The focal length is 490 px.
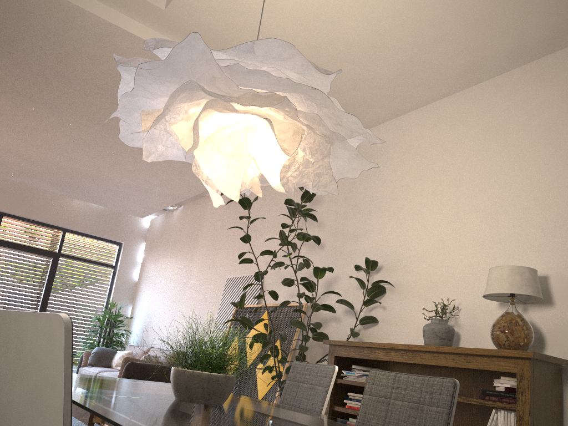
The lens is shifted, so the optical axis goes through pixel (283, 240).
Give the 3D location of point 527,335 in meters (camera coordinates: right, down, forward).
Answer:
(1.60, 0.63, 3.24)

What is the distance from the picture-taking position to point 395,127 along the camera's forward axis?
5.12 metres

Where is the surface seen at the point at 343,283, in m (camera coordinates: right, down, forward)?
(0.62, 0.45, 5.15)

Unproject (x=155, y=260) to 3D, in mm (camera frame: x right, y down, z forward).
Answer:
(-2533, 412, 9648)

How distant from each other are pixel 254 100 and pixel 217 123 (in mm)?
446

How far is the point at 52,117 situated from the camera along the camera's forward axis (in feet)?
19.6

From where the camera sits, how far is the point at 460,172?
431 centimetres

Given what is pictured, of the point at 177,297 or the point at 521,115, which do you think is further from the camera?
the point at 177,297

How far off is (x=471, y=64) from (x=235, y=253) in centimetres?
414

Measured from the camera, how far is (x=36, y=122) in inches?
243

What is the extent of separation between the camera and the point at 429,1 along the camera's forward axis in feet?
11.6

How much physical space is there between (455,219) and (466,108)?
3.43ft

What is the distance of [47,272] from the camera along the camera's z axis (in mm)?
9315

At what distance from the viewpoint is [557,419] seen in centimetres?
311

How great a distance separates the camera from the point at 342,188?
219 inches

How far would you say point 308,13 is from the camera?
3.82 m

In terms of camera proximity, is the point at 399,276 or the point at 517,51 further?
the point at 399,276

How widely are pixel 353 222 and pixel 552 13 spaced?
256 cm

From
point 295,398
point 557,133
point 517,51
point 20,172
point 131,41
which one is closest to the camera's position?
point 295,398

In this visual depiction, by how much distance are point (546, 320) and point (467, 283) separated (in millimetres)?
686

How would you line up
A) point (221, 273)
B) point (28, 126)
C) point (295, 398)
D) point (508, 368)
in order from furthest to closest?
1. point (221, 273)
2. point (28, 126)
3. point (508, 368)
4. point (295, 398)

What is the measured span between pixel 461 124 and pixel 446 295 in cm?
156

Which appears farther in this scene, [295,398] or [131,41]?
[131,41]
